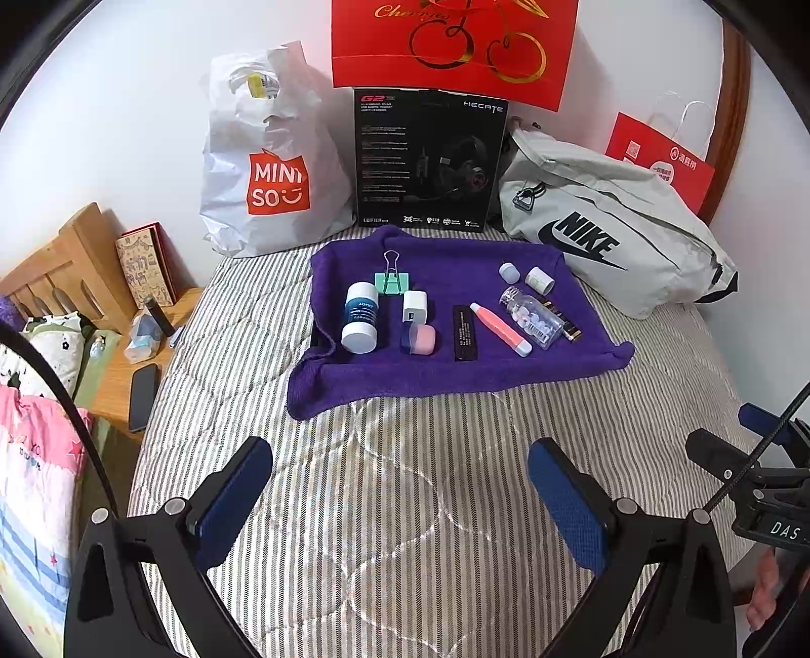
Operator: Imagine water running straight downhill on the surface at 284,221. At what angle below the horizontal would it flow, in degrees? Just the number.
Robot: 76
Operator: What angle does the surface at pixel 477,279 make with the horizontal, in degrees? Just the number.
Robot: 3
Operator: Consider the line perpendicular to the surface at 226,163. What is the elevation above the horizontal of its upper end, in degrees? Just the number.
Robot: 6
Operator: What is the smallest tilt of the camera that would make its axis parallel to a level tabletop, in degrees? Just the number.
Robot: 49
